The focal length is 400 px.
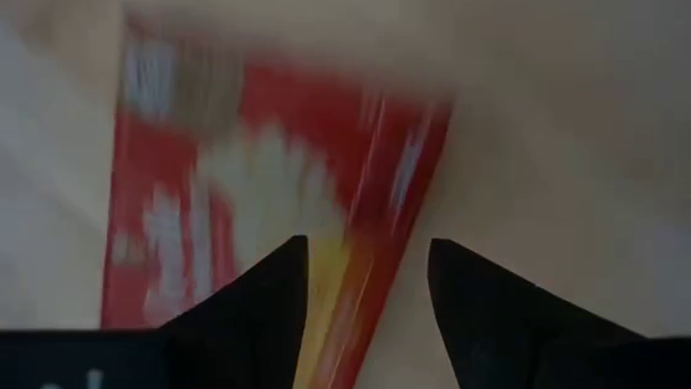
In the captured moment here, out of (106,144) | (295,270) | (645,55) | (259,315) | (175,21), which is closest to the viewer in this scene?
(259,315)

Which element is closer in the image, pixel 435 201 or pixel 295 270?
pixel 295 270

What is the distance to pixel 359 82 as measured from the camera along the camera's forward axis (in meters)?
0.119

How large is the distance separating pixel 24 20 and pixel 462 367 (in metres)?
0.179

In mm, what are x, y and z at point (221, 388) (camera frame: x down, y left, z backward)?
(22, 14, -45)

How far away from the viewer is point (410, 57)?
0.387ft

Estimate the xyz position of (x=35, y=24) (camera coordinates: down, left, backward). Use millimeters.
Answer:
(-61, 110, -138)

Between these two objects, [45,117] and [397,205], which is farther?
[45,117]

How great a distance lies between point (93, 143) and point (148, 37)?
0.051 meters

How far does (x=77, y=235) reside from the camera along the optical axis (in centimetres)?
16.4

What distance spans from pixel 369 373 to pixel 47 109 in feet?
0.522

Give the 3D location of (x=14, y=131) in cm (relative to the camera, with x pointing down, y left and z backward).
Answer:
(-2.5, 13.1, -15.4)

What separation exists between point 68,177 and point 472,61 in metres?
0.155

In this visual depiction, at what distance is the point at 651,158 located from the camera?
0.375 ft

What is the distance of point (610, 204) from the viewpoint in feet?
0.394

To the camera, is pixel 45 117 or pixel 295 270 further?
pixel 45 117

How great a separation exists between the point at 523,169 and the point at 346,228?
0.056 metres

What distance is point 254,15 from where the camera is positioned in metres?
0.123

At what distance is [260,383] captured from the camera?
0.200ft

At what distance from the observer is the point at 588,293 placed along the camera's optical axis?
13.0 cm

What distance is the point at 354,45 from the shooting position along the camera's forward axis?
0.120 m

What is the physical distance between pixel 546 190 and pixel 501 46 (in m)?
0.045

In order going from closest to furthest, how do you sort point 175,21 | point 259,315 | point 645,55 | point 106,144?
point 259,315 → point 645,55 → point 175,21 → point 106,144
